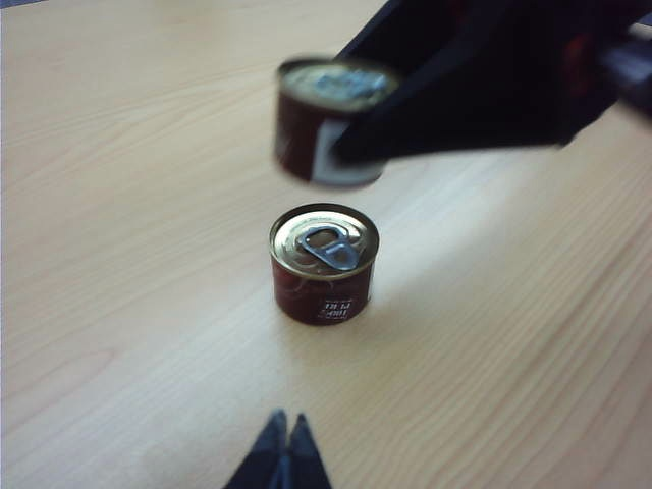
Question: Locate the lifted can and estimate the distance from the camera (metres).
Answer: column 330, row 120, 0.18m

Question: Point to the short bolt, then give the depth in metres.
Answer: Short bolt not visible

